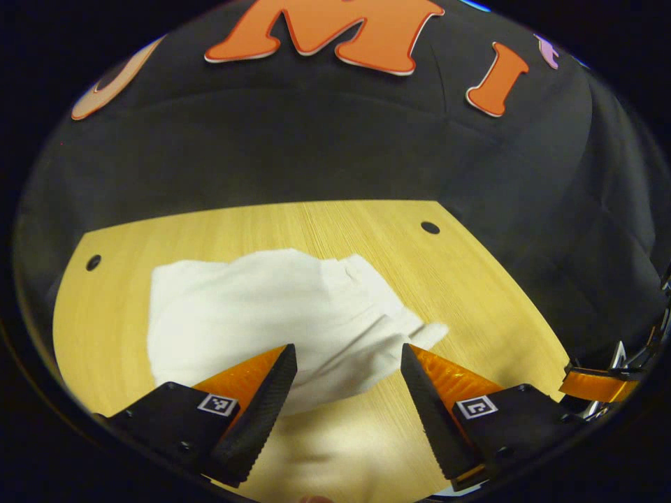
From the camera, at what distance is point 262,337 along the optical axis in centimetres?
20.5

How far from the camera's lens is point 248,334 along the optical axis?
0.670 ft

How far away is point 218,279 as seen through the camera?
0.260 m

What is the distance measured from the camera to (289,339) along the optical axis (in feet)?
0.674

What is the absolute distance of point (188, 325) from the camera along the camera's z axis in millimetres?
206

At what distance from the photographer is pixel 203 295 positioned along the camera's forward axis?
240 millimetres
